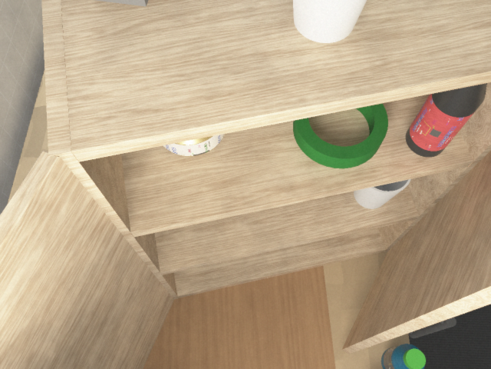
What's the distance to the surface at 194,276 from the camera position (inches)? Leave out the unit.
Answer:
32.5
How much distance separates the camera from the bottle at 443,118 (inches)? Leave out the unit.
Answer:
17.8
Which has the lower depth value, the surface at 218,158 or the surface at 67,244?
Answer:
surface at 67,244
Please report how much more distance separates the camera from the surface at 418,368 than from the surface at 212,48. Report lengths in inches. Leave out the unit.
Answer:
12.7
In this picture, how far from the camera is the surface at 101,167 (inches)? Leave out the unit.
Answer:
15.9
How much distance separates the camera from the surface at 461,178 (inches)? Leave out the unit.
Answer:
22.2
